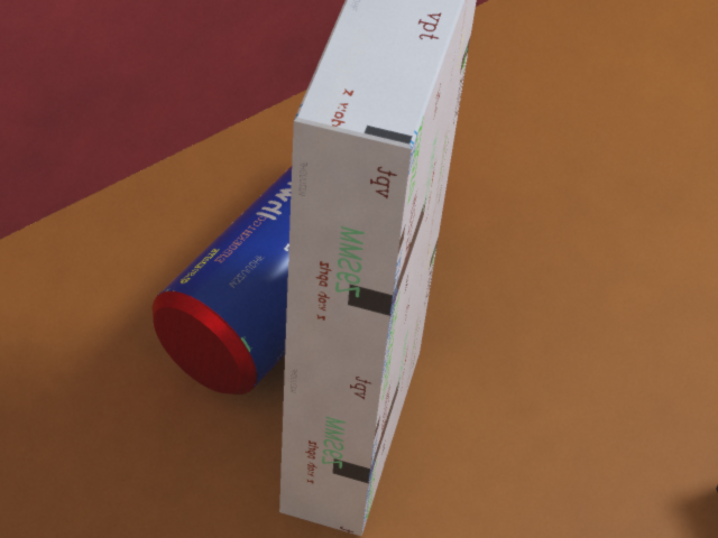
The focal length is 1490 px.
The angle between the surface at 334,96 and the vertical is 90 degrees.
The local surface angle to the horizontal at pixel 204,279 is 16 degrees.
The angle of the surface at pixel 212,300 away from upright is 86 degrees.
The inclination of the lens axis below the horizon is 52 degrees.
